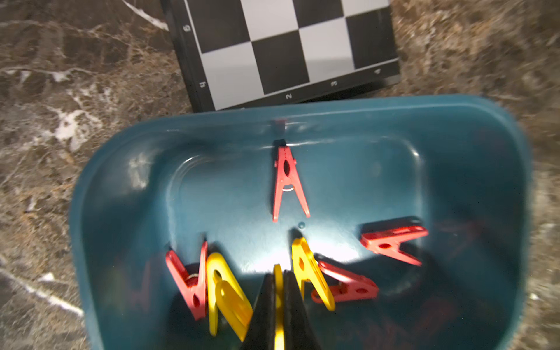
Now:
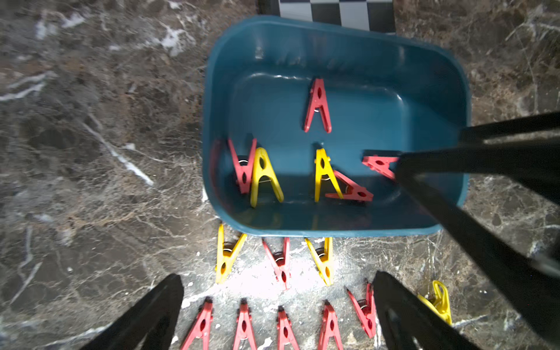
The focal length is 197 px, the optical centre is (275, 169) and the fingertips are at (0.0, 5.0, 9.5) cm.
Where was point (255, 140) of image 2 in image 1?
[205, 245]
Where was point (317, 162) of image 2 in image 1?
[295, 262]
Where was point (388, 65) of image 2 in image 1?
[388, 121]
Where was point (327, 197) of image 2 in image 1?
[315, 302]
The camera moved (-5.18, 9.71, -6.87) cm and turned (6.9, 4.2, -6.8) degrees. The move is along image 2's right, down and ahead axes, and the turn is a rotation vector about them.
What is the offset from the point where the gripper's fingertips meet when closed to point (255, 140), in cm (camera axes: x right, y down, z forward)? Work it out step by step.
Same point in image 1: (205, 245)
Lens distortion: small
With the camera's turn undone = (205, 245) rotated by (-6.9, -4.2, 6.8) degrees = (173, 266)
Disparity in y = 266 - 140 = 126 px
Pixels from centre = 266 - 169 = 97 px
Depth = (focal length * move down - pixels from centre * move ahead) / disparity = (197 * 9.71 - 97 * (-6.87)) / 126 = (1912.87 - (-666.39)) / 126 = 2579.26 / 126 = 20.5 cm
Right of the camera = (x - centre x) * depth / focal length = (255 - 275) * 20.5 / 197 = -2.1 cm
Down from the camera = (y - centre y) * depth / focal length = (140 - 169) * 20.5 / 197 = -3.0 cm
Offset = (right, down, depth) - fingertips = (-2.1, -3.0, 20.5) - (0.0, 5.0, 9.5) = (-2.1, -8.0, 11.0) cm
Would the fingertips close on that exact spot? no
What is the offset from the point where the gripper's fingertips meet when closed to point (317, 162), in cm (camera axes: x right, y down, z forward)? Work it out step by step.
Same point in image 1: (295, 262)
Lens distortion: small
With the camera's turn undone = (295, 262) rotated by (-6.9, -4.2, 6.8) degrees = (268, 294)
Disparity in y = 294 - 162 = 132 px
Pixels from centre = 294 - 169 = 125 px
Depth = (focal length * move down - pixels from centre * move ahead) / disparity = (197 * 9.71 - 125 * (-6.87)) / 132 = (1912.87 - (-858.75)) / 132 = 2771.62 / 132 = 21.0 cm
Right of the camera = (x - centre x) * depth / focal length = (317 - 275) * 21.0 / 197 = 4.5 cm
Down from the camera = (y - centre y) * depth / focal length = (162 - 169) * 21.0 / 197 = -0.7 cm
Offset = (right, down, depth) - fingertips = (4.5, -0.7, 21.0) - (0.0, 5.0, 9.5) = (4.5, -5.7, 11.5) cm
Would the fingertips close on that exact spot? no
